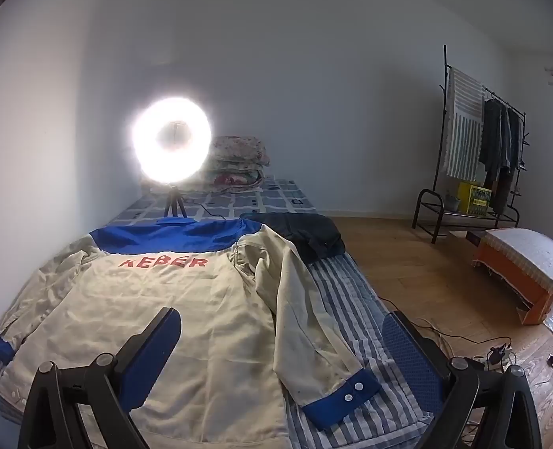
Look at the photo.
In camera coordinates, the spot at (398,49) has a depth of 63 inches.
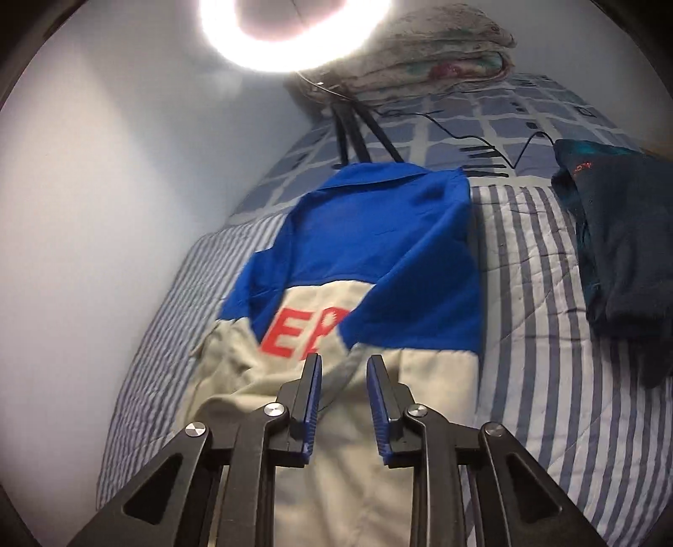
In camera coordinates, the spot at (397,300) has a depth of 8 inches.
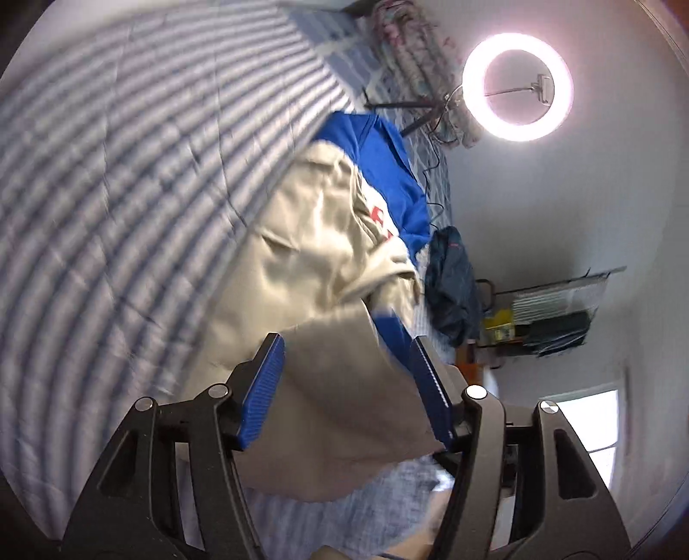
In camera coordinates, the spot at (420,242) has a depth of 19 inches.
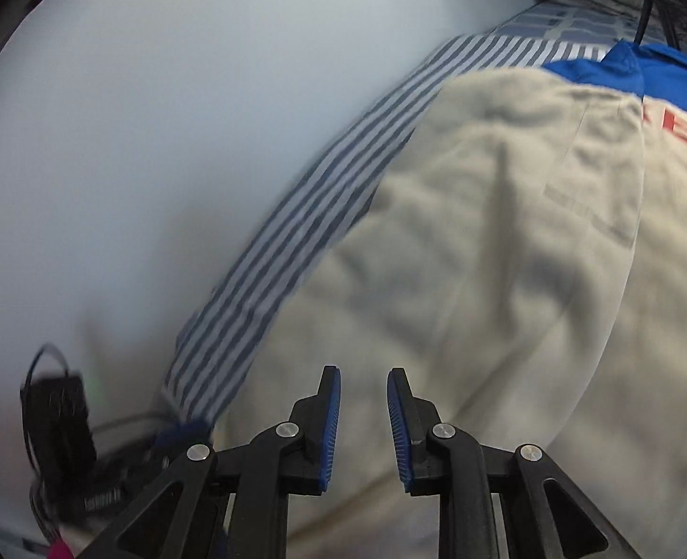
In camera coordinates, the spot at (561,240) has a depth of 6 inches.
